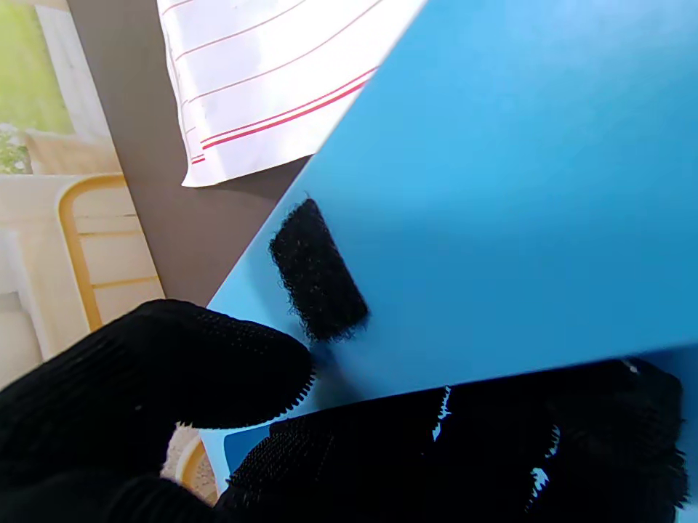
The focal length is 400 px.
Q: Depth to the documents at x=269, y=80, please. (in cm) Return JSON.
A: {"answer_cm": 14.9}
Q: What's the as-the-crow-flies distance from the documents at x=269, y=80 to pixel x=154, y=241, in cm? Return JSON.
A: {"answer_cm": 26.7}
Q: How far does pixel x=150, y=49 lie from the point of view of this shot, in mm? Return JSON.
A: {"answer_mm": 261}
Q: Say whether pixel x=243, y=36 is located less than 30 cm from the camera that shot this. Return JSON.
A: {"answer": true}
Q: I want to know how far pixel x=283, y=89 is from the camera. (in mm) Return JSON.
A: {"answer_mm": 147}
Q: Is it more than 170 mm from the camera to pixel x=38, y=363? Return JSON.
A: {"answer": true}
